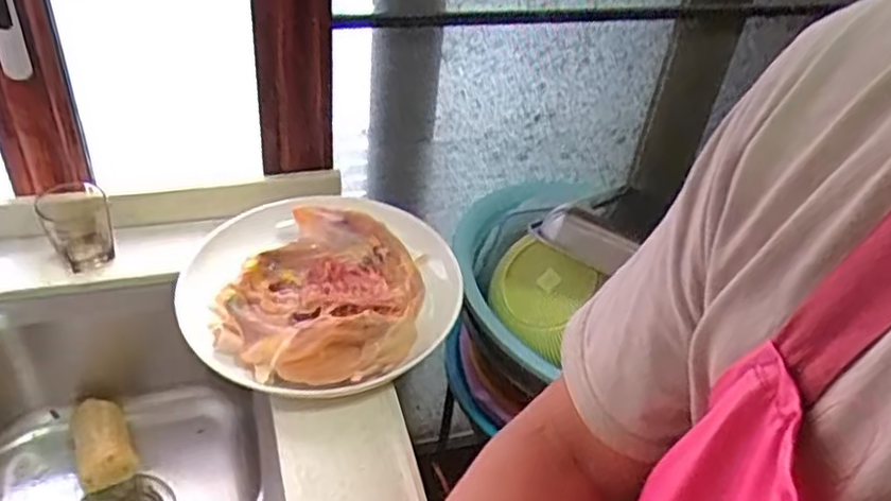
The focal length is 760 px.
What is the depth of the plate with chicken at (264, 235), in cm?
80.7
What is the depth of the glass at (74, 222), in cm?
87.3
